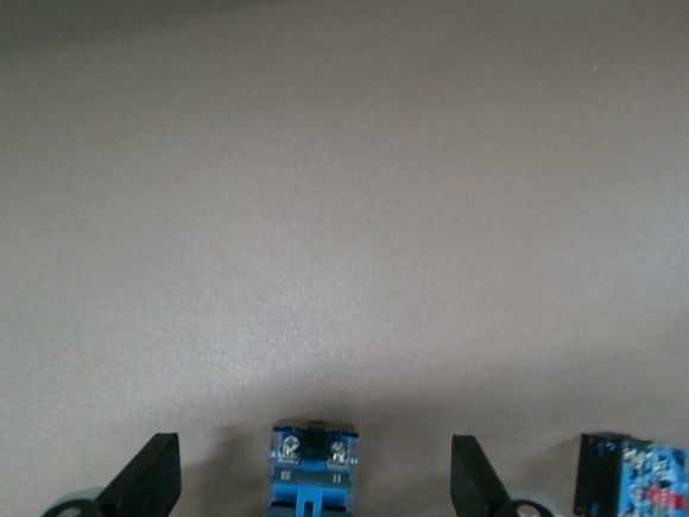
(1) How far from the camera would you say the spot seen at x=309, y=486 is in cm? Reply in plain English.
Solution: Maybe 14.4 cm.
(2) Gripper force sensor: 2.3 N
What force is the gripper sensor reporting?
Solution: 2.3 N
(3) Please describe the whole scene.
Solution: A plain greyish-beige surface fills most of the view, with soft shadows near the bottom. Along the bottom edge are two black angular gripper parts, a blue and black component with two metal screws between them, and a partly visible blue, black and red item at the right.
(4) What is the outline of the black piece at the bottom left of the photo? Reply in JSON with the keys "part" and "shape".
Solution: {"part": "black piece at the bottom left", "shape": "angular wedge with a slanted edge"}
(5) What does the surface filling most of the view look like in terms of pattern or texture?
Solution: It is plain and mostly smooth, with a faint fine grain and no printed pattern.
